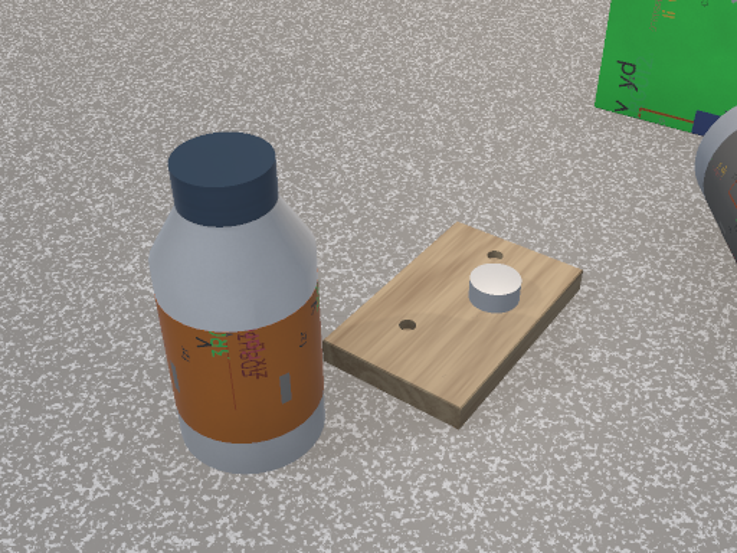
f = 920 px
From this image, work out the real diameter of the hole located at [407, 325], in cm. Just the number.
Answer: 0.7
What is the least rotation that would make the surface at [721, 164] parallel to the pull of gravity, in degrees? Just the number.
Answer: 20
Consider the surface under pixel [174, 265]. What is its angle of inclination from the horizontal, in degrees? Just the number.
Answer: 60
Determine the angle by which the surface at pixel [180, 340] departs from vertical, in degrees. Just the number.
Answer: 0
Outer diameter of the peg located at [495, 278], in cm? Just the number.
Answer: 2.0
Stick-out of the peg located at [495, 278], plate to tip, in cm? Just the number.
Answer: 0.9
